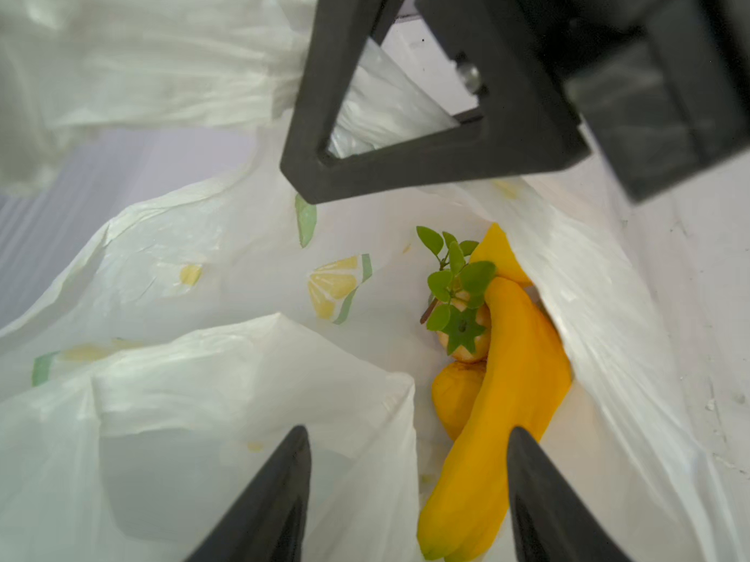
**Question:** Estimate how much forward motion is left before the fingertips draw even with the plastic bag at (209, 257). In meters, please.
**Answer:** 0.112

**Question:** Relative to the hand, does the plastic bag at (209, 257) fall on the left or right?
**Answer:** left

